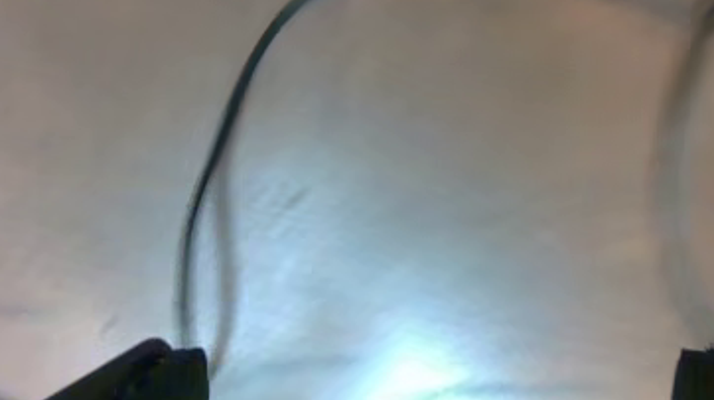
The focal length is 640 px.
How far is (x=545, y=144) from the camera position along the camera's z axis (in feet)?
0.98

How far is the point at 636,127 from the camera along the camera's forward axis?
0.966 ft

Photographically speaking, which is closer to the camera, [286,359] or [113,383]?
[113,383]

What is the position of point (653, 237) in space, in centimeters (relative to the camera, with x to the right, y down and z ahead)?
(14.8, 1.9, 30.6)

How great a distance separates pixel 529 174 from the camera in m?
0.30

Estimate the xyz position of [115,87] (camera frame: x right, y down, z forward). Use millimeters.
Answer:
(-107, -51, 301)

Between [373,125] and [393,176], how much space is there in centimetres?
2.6

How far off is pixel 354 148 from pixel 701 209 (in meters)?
0.17

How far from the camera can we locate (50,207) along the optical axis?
1.032 ft

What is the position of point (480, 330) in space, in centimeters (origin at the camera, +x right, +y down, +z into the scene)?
(6.2, 6.5, 32.0)

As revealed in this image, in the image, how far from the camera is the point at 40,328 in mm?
327

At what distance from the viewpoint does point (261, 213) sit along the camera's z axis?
31.1 centimetres

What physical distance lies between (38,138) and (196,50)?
0.08m

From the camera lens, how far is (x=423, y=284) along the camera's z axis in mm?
316

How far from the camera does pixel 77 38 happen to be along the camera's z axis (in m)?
0.30

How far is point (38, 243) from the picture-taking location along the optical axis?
319 millimetres

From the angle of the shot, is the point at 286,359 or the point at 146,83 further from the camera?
the point at 286,359

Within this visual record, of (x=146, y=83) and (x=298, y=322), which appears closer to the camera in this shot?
(x=146, y=83)

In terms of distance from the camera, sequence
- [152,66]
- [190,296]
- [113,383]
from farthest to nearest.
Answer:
[190,296]
[152,66]
[113,383]

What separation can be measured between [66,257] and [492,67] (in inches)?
8.54

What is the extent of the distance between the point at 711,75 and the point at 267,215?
0.734ft

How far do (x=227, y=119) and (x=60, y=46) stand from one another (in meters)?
0.08

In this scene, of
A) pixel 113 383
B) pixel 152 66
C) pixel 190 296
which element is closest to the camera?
pixel 113 383
